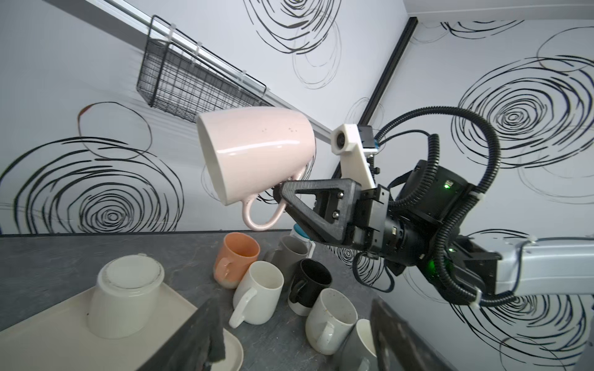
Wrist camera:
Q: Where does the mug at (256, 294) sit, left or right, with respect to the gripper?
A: Left, no doubt.
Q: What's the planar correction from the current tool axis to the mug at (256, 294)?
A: Move 71 mm to the left and 267 mm down.
